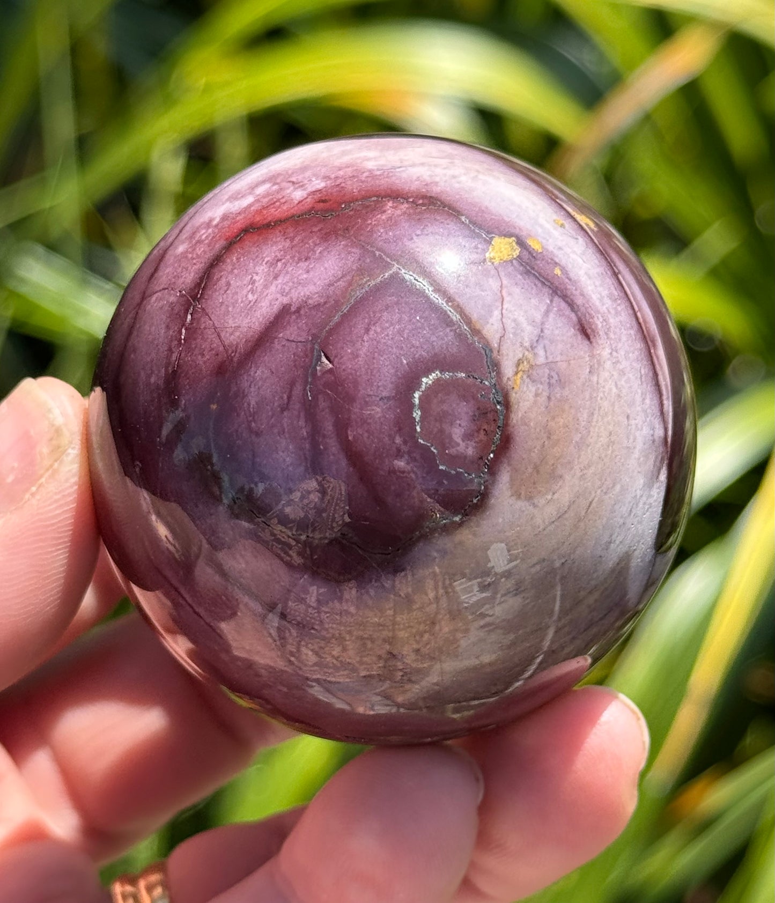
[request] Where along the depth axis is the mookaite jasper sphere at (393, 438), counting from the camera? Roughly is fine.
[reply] 14 cm
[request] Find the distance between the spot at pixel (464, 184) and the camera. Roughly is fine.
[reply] 15 cm
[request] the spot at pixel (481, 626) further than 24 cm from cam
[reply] no
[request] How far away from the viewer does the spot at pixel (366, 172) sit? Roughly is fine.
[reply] 16 cm
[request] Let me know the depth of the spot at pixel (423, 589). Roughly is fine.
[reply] 15 cm
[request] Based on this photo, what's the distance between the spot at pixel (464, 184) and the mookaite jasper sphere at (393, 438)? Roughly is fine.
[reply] 3 cm
